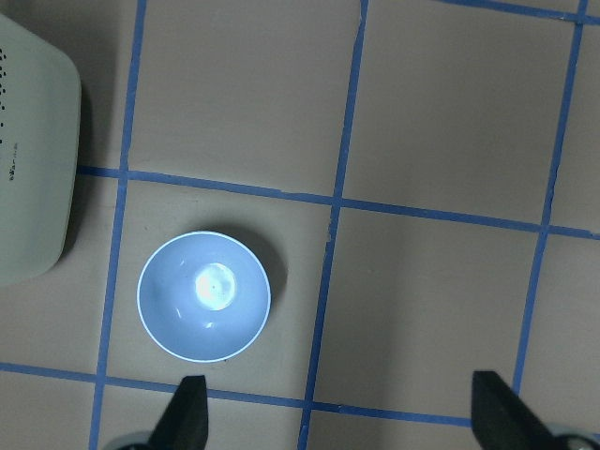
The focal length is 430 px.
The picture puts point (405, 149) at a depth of 491 millimeters.
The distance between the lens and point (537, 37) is 486 millimeters.
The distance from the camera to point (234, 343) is 464 millimeters.
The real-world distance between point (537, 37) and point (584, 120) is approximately 108 millimeters.
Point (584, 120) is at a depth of 493 millimeters.
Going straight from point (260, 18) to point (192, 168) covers 181 millimeters.
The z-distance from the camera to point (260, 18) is 478 millimeters.
